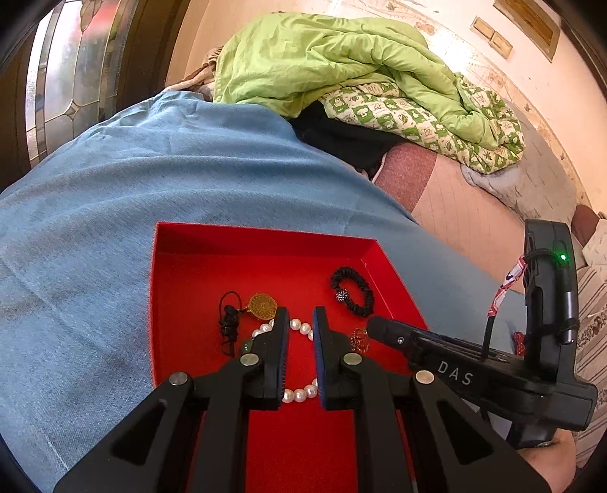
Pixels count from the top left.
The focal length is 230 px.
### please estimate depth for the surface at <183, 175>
245 millimeters

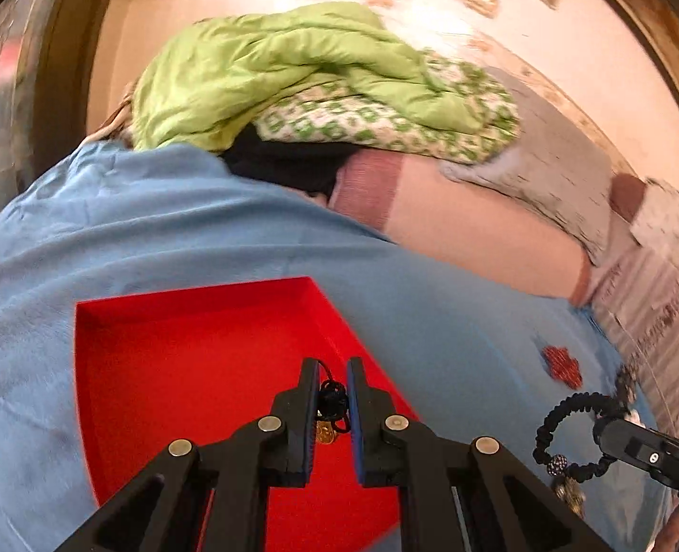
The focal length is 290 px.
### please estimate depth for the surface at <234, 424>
185 millimeters

